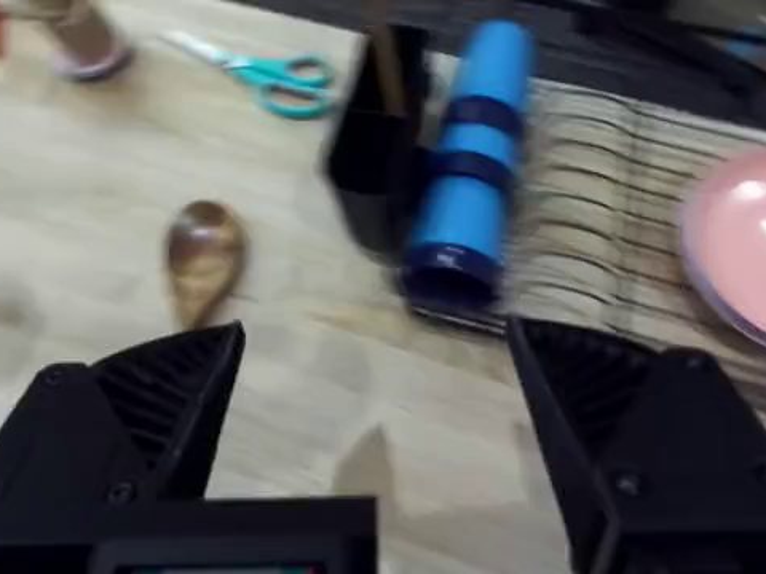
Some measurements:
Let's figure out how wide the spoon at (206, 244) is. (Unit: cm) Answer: ~6.6 cm
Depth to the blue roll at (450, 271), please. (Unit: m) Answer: ~0.441 m
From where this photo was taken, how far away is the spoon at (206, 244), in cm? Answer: ~51.6 cm
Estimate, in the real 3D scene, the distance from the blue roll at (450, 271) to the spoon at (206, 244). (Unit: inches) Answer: ~8.6 in
